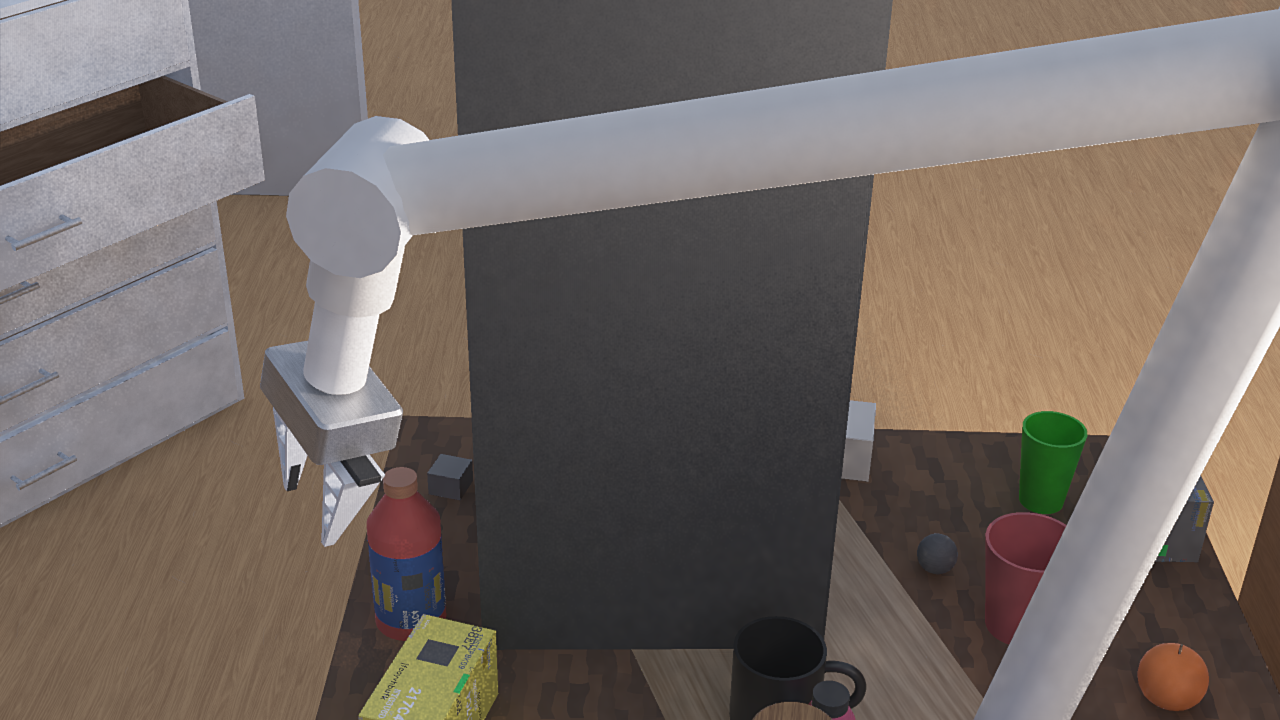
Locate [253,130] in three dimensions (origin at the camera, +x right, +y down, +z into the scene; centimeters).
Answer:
(-61.2, -36.3, 246.9)

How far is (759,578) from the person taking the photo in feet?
4.596

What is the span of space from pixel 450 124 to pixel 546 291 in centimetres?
281.4

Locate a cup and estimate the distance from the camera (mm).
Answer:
[1011, 580], 1409 mm

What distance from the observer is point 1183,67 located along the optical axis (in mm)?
754

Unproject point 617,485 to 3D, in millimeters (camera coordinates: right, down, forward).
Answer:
(-19, 108, 1342)

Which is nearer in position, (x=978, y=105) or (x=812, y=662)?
(x=978, y=105)

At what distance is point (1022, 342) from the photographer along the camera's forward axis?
122.64 inches

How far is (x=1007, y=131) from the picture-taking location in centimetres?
78.8

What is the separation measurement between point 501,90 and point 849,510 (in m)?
0.678

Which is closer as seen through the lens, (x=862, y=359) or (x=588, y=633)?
(x=588, y=633)

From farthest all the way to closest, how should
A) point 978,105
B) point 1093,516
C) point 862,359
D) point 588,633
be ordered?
point 862,359, point 588,633, point 1093,516, point 978,105

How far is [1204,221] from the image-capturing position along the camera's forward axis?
3.581 m

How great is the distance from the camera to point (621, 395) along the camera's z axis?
4.240 ft

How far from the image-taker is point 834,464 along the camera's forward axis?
133.5cm

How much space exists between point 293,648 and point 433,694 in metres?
1.117

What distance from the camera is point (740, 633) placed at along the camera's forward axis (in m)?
1.348

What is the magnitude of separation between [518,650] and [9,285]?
1165mm
